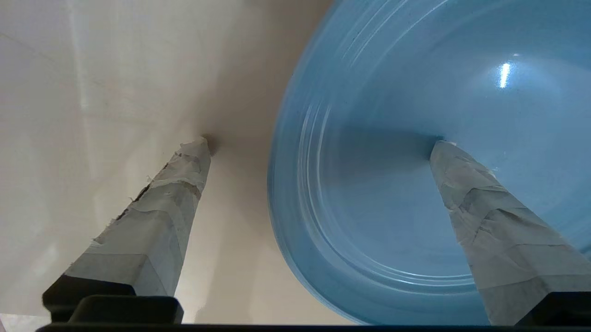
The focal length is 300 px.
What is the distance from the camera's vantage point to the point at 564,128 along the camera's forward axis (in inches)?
5.14

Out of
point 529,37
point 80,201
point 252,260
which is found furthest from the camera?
point 252,260

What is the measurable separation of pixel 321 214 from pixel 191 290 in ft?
0.322

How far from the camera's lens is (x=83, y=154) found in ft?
0.420

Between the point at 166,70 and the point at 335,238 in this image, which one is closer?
the point at 166,70

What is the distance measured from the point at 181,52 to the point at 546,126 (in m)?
0.155

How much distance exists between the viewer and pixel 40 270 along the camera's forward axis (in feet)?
0.545

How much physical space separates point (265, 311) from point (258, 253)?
0.054 m

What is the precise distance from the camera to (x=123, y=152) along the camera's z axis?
12.8cm

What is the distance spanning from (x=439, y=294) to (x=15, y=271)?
241 mm

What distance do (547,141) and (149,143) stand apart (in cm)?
17.6

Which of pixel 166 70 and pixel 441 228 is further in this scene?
pixel 441 228

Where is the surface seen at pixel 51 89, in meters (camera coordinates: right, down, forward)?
(-0.093, -0.030, 0.112)

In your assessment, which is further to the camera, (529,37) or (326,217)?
(326,217)

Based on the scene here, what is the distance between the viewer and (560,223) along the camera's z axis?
0.146 m

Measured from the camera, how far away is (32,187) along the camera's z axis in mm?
136

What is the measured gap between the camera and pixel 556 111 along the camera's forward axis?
0.418 feet

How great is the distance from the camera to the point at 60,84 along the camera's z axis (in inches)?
4.36

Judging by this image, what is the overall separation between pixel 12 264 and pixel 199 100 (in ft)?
0.491

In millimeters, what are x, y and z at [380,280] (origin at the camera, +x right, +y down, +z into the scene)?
(48, 63, 170)

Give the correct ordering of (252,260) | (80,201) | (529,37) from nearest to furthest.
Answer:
1. (529,37)
2. (80,201)
3. (252,260)

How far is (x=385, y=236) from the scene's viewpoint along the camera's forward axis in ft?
0.527

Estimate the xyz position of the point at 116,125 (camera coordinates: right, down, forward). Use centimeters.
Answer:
(-7.3, -1.8, 12.1)
